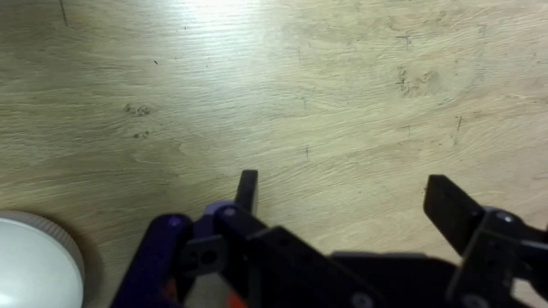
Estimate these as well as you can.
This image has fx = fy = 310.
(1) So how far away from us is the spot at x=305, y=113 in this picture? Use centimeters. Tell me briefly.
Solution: Relative to the camera, the spot at x=305, y=113 sits at a depth of 39.8 centimeters.
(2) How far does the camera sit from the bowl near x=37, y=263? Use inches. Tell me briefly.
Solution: Looking through the camera, the bowl near x=37, y=263 is about 12.7 inches away.
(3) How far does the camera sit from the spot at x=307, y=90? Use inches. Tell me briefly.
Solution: The distance from the camera to the spot at x=307, y=90 is 15.4 inches.
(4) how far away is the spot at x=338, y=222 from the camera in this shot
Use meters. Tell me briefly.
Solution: The camera is separated from the spot at x=338, y=222 by 0.445 meters.
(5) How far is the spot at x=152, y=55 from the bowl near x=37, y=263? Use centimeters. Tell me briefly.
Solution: Taking depth into account, the spot at x=152, y=55 and the bowl near x=37, y=263 are 24.6 centimeters apart.
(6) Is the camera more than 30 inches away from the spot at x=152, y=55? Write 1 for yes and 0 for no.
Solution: 0
